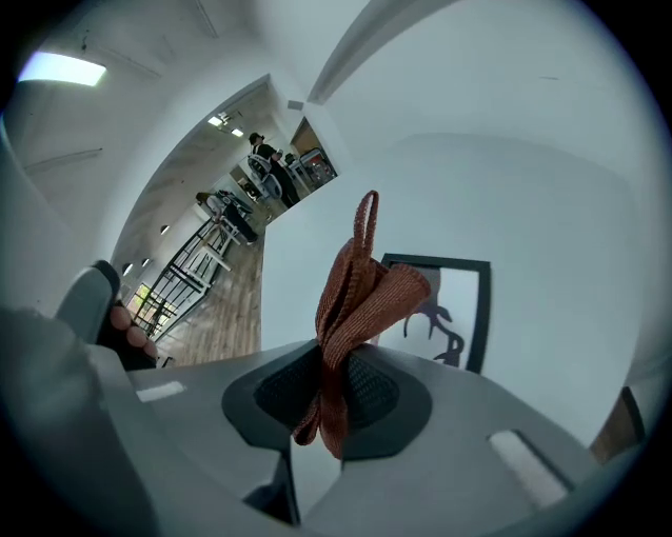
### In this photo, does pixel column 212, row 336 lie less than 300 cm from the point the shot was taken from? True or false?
True.

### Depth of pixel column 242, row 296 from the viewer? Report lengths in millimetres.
1978 mm.

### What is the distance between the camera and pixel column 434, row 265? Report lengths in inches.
7.7 in.

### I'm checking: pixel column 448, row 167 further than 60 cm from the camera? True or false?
False.

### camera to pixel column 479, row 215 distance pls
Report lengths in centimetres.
20.9 cm.

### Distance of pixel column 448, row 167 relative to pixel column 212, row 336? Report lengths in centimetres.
277.9 cm.

